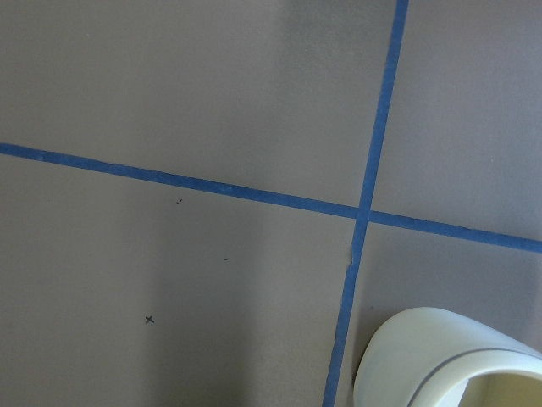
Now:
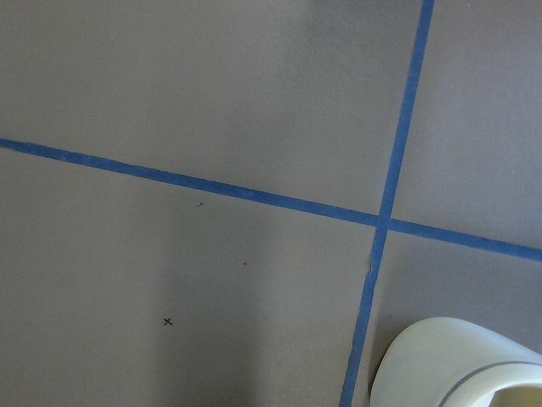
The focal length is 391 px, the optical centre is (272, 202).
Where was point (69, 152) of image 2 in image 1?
[47, 151]
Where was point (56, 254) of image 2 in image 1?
[36, 255]
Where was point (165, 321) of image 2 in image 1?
[147, 319]
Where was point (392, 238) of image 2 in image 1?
[372, 230]
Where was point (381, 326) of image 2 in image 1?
[363, 319]
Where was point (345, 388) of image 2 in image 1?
[329, 381]
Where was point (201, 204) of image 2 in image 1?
[180, 201]
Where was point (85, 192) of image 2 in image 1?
[64, 192]
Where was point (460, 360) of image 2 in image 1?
[435, 349]
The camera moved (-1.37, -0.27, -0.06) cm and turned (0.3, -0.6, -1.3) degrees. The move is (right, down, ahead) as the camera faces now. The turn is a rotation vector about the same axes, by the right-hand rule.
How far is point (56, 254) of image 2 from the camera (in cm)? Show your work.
Match in image 1: (36, 255)
Lens distortion: small
With the camera's turn undone = (36, 255) rotated by (-0.3, 0.6, 1.3) degrees = (40, 251)
Disparity in x = 40 − 56 = -16 px
Pixels from centre = 40 − 272 = -232 px
Depth = (focal length × move right − pixels from centre × move ahead) ÷ disparity = (391 × (-1.37) − (-232) × (-0.06)) ÷ (-16) = (-535.67 − 13.92) ÷ (-16) = -549.59 ÷ (-16) = 34.3 cm
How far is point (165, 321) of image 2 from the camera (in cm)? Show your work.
Match in image 1: (147, 319)
Lens distortion: small
With the camera's turn undone = (147, 319) rotated by (-0.3, 0.6, 1.3) degrees = (149, 318)
Disparity in x = 149 − 165 = -16 px
Pixels from centre = 149 − 272 = -123 px
Depth = (focal length × move right − pixels from centre × move ahead) ÷ disparity = (391 × (-1.37) − (-123) × (-0.06)) ÷ (-16) = (-535.67 − 7.38) ÷ (-16) = -543.05 ÷ (-16) = 33.9 cm
